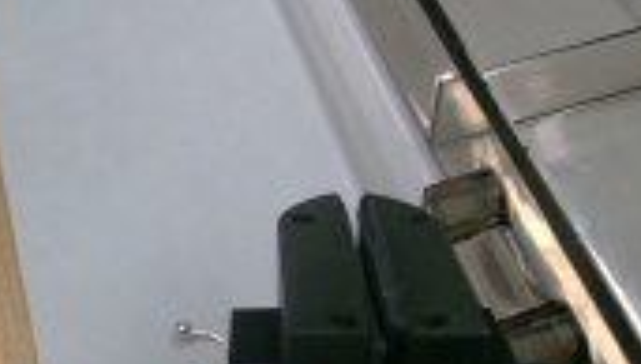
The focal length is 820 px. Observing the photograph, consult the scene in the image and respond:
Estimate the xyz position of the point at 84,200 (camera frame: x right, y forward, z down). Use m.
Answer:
(-0.044, 0.148, 0.003)

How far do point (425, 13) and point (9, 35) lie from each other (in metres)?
0.091

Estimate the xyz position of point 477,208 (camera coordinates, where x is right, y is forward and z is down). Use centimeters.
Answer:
(2.4, 12.8, 0.4)

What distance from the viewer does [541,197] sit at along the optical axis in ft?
0.383

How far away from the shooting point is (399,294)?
7.8cm

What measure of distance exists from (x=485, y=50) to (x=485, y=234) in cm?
5.7

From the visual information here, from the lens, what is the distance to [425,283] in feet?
0.262

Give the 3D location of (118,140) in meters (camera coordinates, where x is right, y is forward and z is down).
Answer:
(-0.039, 0.156, -0.008)

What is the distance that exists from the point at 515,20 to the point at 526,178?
68 millimetres

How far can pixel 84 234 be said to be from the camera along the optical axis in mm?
144

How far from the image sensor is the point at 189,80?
16.6cm

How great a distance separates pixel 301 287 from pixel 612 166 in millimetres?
93

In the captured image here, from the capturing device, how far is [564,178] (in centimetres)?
15.3

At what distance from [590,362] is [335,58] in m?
0.083

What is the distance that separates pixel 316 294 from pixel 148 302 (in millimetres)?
65

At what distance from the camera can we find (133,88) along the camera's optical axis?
0.165 meters

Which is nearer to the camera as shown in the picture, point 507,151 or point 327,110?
point 507,151

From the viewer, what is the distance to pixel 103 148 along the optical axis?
15.6 centimetres

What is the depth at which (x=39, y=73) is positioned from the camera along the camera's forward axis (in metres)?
0.166

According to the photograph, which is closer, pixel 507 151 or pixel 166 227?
pixel 507 151
